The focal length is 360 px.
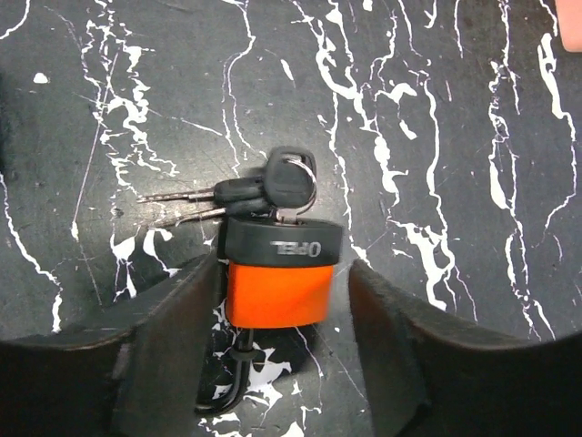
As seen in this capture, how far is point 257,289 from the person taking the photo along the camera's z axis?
13.6 centimetres

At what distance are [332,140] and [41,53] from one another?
126mm

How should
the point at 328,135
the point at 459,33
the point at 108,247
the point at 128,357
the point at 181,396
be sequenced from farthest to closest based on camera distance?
the point at 459,33, the point at 328,135, the point at 108,247, the point at 181,396, the point at 128,357

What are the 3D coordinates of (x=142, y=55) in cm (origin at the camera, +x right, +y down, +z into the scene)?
(-6.0, -7.0, 14.9)

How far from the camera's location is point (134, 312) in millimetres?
86

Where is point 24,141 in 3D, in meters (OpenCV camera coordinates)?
(-0.100, -0.031, 0.136)

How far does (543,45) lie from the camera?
214 millimetres

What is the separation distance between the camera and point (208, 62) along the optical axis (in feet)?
0.52

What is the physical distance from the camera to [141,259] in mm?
145

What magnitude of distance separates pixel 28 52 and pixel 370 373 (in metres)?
0.17

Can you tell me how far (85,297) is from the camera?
0.14m

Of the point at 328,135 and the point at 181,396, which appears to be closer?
the point at 181,396

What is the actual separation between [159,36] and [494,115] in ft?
0.59

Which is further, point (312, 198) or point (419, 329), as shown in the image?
point (312, 198)

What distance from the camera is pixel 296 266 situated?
0.14m

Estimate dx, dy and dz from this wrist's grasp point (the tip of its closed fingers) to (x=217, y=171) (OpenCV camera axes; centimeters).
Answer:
(-2.7, -4.0, 0.6)

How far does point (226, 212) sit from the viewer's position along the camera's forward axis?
148mm

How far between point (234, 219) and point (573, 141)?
218mm

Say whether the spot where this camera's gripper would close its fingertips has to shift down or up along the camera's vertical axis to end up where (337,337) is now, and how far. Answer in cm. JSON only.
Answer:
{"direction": "down", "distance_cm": 3.6}

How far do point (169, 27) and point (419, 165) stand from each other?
136 mm

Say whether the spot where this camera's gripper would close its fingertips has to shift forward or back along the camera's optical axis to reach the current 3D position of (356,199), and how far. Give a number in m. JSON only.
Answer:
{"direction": "forward", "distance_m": 0.024}

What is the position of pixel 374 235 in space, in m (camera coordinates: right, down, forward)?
(0.044, 0.007, 0.175)

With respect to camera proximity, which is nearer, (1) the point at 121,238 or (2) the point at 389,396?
(2) the point at 389,396

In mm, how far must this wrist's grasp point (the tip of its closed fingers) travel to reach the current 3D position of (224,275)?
25

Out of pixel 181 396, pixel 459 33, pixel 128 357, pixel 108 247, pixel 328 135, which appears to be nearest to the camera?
pixel 128 357

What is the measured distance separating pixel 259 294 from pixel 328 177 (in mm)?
67

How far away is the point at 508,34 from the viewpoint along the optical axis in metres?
0.21
